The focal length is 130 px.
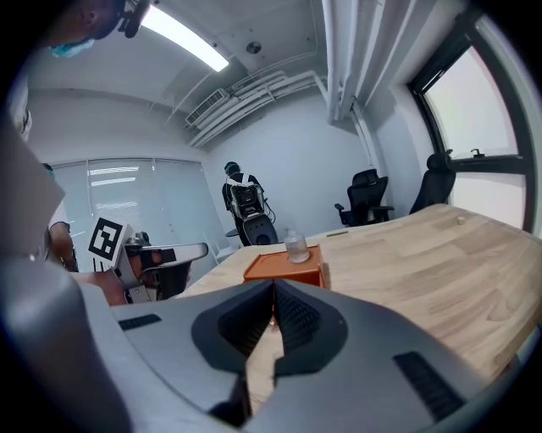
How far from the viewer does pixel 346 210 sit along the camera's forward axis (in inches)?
77.02

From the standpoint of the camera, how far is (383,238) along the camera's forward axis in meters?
0.431

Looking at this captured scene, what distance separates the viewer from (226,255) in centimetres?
192.6

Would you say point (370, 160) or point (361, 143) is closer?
point (370, 160)

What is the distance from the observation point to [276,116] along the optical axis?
80.66 inches

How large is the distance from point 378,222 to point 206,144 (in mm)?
3703

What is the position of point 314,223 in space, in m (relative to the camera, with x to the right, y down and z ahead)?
(0.728, 0.142, 2.188)

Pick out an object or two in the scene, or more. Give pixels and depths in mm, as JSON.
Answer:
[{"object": "box", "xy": [283, 263], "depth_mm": 408}]

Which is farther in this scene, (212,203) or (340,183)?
(212,203)

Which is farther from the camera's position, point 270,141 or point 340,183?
point 270,141

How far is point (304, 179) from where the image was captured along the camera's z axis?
6.925 ft

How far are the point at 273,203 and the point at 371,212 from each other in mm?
1580

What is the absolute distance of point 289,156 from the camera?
2119mm

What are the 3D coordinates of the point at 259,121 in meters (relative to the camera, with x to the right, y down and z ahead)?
(-0.269, -1.859, 2.175)

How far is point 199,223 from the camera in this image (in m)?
2.277

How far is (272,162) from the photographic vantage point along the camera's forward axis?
2.241 meters

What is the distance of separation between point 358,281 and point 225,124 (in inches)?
112.06

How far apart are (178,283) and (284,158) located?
231.6cm
